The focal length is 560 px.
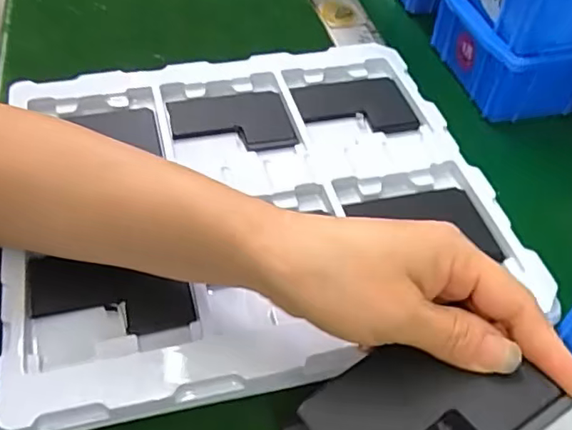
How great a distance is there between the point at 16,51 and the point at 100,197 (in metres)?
0.320

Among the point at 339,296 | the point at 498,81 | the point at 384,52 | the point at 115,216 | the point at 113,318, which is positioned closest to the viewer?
the point at 339,296

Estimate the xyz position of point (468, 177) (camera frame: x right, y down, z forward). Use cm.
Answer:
(12.8, -2.6, 39.8)

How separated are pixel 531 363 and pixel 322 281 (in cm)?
9.2

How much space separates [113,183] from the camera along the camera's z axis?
0.266 metres

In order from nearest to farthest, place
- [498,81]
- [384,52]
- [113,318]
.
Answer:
[113,318]
[498,81]
[384,52]

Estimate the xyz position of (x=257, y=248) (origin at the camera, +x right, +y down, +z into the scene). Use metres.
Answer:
(-0.012, 0.015, 0.236)

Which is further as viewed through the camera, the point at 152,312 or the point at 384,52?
the point at 384,52

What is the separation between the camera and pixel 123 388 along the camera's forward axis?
0.279 meters

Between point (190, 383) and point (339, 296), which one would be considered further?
point (190, 383)

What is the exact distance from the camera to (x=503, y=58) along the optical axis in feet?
1.419

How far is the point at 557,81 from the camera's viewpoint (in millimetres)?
445

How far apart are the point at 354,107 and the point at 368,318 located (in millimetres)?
264

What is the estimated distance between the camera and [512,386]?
0.745ft

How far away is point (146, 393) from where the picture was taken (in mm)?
279

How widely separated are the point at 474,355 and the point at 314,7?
421 mm

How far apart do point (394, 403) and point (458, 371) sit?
0.098 ft

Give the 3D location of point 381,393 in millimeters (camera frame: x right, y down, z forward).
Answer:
(41, 77, 238)

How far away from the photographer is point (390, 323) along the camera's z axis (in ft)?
0.727

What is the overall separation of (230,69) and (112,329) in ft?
0.817

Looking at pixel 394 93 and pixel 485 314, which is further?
pixel 394 93

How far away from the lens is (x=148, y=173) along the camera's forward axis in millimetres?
266

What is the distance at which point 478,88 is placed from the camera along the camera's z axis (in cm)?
47.4
